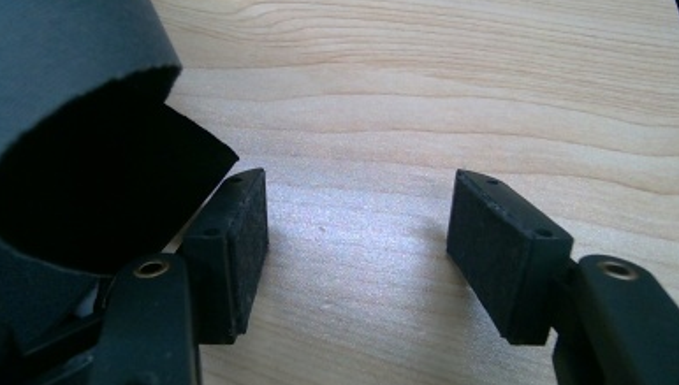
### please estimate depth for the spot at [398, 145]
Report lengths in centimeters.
Approximately 12.8 centimeters.

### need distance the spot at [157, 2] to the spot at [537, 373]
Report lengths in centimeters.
~18.9 centimeters

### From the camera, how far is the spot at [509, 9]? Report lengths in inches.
It's roughly 6.4 inches from the lens.

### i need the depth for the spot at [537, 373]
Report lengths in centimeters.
Maybe 9.6 centimeters.

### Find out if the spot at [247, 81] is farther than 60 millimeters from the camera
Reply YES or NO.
YES

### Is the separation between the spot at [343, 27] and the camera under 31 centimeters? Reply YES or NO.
YES

